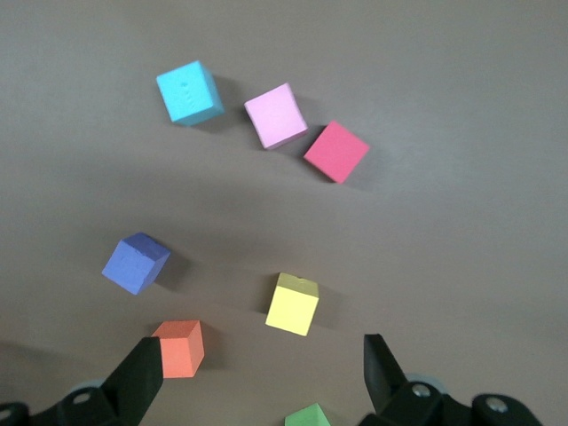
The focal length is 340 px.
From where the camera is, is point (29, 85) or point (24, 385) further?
point (24, 385)

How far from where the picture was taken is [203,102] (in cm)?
43.6

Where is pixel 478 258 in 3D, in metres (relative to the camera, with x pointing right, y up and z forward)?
(0.282, -0.065, 0.499)

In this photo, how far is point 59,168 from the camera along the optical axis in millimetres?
522

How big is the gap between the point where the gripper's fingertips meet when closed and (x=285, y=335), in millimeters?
396

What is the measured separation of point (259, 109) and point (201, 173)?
0.453 feet

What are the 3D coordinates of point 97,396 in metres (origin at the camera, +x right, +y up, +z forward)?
(-0.057, -0.055, 0.103)

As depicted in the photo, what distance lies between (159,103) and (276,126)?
19.0 centimetres

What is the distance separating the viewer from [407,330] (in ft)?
1.715

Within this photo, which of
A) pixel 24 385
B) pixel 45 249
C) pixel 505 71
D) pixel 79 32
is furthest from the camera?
pixel 24 385

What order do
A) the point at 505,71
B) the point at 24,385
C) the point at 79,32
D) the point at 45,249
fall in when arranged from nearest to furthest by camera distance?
the point at 505,71
the point at 79,32
the point at 45,249
the point at 24,385

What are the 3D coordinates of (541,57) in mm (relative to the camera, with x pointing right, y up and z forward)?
(341, 210, 454)

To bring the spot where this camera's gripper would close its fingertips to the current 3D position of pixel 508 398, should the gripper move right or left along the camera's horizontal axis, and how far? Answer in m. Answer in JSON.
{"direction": "right", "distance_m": 0.073}

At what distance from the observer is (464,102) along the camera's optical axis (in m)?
0.469

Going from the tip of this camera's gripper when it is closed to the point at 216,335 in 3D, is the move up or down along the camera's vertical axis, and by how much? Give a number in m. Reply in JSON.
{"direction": "down", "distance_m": 0.132}

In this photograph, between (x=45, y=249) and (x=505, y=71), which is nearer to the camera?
(x=505, y=71)

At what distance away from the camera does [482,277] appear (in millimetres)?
503

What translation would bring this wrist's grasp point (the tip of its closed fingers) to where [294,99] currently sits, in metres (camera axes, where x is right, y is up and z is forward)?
(0.021, 0.206, 0.274)

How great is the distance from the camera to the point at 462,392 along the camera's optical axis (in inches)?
20.92

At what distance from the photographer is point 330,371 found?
0.542 m

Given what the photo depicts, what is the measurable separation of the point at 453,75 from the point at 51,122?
0.587m

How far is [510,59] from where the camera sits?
45.7cm

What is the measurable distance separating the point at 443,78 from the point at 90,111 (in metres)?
0.509

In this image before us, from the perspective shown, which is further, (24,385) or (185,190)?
(24,385)

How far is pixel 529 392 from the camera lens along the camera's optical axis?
52.4cm

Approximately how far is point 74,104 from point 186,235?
25.6 cm

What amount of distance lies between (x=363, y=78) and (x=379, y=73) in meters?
0.023
